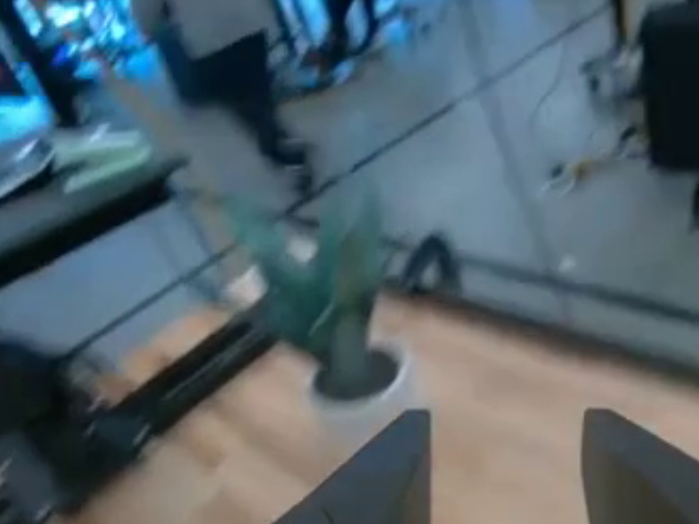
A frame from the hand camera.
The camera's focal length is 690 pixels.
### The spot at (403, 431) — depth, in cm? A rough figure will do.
9

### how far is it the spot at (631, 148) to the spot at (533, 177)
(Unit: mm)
460

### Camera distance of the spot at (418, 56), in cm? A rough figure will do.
531

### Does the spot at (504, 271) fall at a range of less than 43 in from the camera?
no

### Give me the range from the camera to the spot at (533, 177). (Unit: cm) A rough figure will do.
307

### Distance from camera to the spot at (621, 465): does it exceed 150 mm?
no

